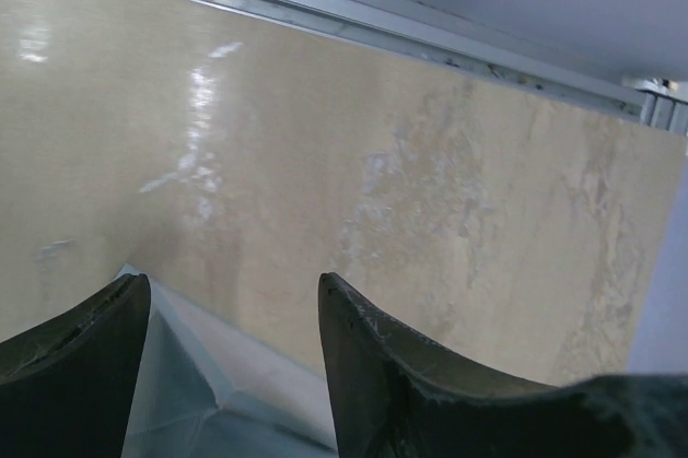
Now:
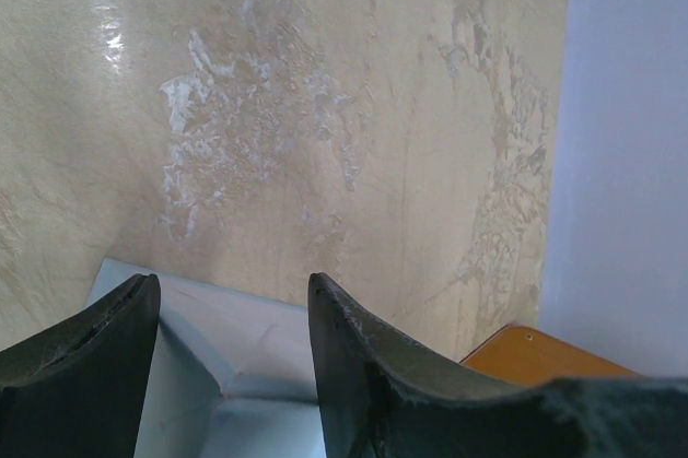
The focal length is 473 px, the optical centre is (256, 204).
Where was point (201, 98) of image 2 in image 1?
[389, 174]
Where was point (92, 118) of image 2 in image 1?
[312, 164]
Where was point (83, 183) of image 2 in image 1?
[288, 212]
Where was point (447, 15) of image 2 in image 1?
[581, 164]
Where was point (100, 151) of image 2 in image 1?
[308, 191]
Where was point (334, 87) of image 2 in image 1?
[482, 196]
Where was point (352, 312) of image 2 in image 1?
on the gripper
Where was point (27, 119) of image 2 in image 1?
[272, 151]
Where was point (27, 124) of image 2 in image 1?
[270, 154]
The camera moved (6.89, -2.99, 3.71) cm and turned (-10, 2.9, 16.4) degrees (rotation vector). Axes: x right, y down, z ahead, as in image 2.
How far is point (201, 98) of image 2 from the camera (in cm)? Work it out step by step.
Match in image 1: (389, 174)
Lens distortion: small
Corrected for the turn = (389, 174) rotated by (10, -2.9, -16.4) degrees = (342, 57)
Shift in x = 342 − 201 = 141 px
Pixels from centre = 342 − 256 = 86 px
Depth = (focal length × move right − pixels from centre × move ahead) ÷ shift = (473 × 6.89 − 86 × 3.71) ÷ 141 = (3258.97 − 319.06) ÷ 141 = 2939.91 ÷ 141 = 20.9 cm
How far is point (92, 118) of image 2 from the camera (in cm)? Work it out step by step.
Match in image 1: (312, 164)
Lens distortion: small
Corrected for the turn = (312, 164) rotated by (10, -2.9, -16.4) degrees = (264, 69)
Shift in x = 264 − 92 = 172 px
Pixels from centre = 264 − 256 = 8 px
Depth = (focal length × move right − pixels from centre × move ahead) ÷ shift = (473 × 6.89 − 8 × 3.71) ÷ 172 = (3258.97 − 29.68) ÷ 172 = 3229.29 ÷ 172 = 18.8 cm
